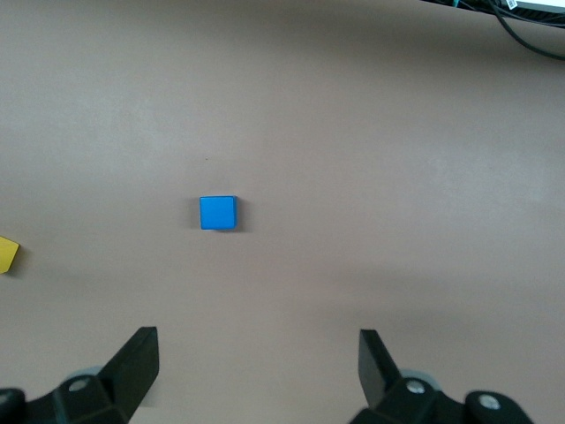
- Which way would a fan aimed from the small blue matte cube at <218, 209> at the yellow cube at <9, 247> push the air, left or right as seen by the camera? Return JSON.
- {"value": "left"}
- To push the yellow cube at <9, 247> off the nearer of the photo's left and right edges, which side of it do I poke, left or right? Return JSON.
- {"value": "right"}
